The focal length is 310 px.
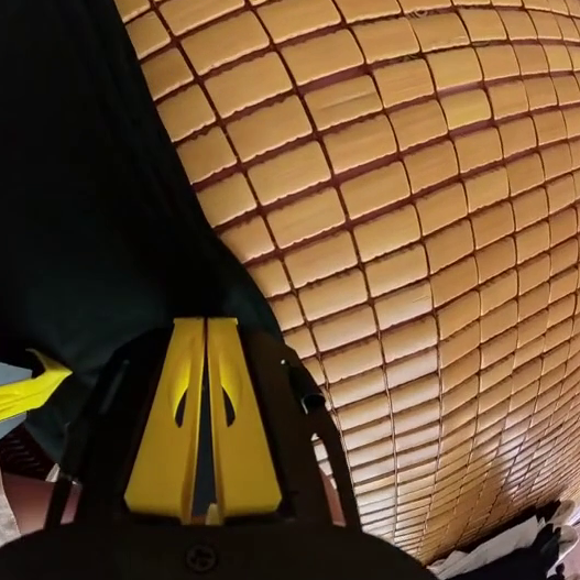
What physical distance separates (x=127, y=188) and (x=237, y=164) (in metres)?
0.06

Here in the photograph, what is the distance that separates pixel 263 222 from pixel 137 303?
89 mm

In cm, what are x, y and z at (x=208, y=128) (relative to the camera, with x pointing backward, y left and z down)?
(-14.9, 3.9, -8.7)

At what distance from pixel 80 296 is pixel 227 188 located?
11.1cm

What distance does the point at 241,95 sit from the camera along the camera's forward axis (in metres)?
0.14

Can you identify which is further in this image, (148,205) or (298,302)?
(298,302)

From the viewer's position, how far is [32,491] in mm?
273

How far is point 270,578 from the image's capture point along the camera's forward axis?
38 millimetres

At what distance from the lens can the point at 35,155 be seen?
0.412ft

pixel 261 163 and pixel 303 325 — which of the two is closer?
pixel 261 163

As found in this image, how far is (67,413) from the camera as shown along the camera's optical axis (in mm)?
185

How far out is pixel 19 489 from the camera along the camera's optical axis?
260 mm

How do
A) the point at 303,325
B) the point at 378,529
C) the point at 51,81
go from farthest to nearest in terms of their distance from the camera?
the point at 378,529 → the point at 303,325 → the point at 51,81

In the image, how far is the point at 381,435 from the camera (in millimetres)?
247

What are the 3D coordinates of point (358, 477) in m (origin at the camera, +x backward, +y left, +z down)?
(-0.264, -0.074, 0.173)

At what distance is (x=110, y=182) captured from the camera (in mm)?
142

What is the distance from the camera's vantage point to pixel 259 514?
0.05 meters

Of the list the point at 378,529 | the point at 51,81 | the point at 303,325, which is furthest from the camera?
the point at 378,529

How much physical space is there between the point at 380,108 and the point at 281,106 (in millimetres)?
57

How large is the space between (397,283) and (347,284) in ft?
0.12

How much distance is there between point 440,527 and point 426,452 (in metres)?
0.22

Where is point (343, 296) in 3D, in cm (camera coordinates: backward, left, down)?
(-19.9, -3.4, 0.4)

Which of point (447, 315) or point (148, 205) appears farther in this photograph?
point (447, 315)
